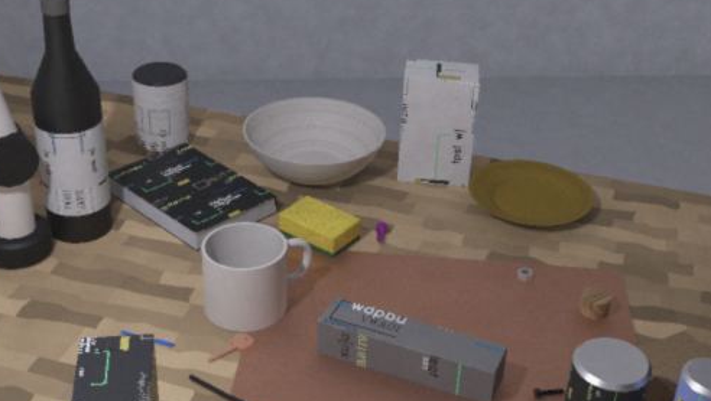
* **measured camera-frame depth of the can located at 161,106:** 1.43 m
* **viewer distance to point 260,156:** 1.37 m
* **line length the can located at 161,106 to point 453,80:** 0.40 m
